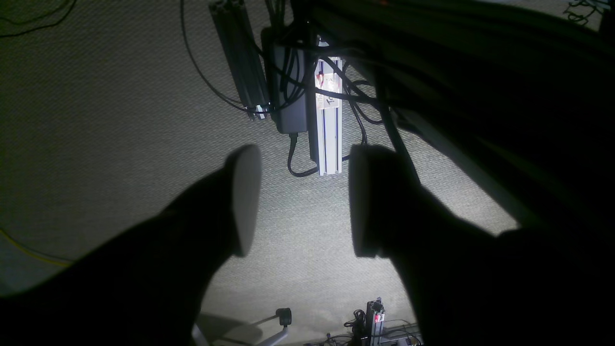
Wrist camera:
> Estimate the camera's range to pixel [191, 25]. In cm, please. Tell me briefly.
I'd estimate 51.5cm.
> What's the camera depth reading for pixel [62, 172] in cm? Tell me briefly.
Looks like 67.5cm.
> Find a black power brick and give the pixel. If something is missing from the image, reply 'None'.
[287, 92]
